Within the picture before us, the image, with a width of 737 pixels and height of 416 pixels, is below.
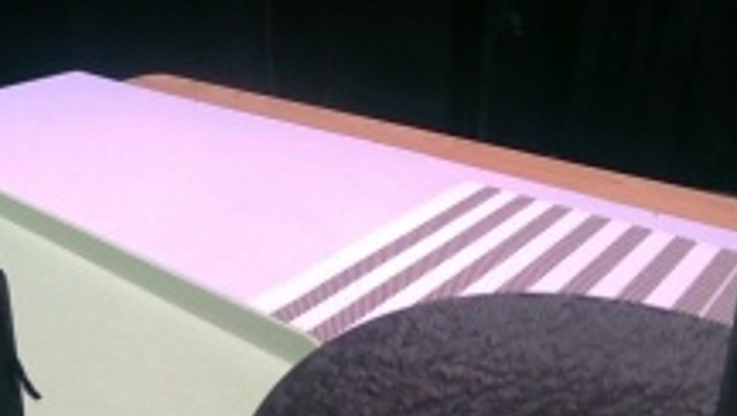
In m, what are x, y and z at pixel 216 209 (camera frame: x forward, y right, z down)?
(0.438, -0.091, 0.001)

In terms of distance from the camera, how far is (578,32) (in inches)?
84.21

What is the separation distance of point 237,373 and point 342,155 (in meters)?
0.263

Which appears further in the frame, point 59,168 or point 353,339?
point 59,168

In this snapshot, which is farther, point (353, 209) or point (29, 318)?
point (353, 209)

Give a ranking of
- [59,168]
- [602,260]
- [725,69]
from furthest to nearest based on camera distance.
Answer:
1. [725,69]
2. [59,168]
3. [602,260]

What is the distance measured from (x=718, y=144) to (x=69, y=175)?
1850mm

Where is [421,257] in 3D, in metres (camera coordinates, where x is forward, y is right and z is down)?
(0.383, 0.026, 0.026)

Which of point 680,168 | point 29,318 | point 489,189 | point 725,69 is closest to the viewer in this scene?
point 29,318

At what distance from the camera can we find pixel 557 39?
2152mm

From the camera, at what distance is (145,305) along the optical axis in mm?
333

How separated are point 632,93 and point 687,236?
1806 millimetres

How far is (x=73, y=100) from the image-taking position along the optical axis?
0.667 meters

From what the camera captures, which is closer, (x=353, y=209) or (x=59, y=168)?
(x=353, y=209)

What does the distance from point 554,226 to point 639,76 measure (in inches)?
71.11

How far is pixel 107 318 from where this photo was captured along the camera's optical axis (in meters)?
0.320

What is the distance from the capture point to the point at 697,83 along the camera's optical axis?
6.510 ft

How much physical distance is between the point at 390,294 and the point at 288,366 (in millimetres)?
75

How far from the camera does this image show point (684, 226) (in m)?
0.419

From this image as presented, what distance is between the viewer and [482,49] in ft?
6.145

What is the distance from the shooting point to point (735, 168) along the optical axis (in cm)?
197.4

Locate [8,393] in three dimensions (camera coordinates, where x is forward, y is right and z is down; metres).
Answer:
(0.080, -0.041, 0.021)

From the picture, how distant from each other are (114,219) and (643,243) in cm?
29.1
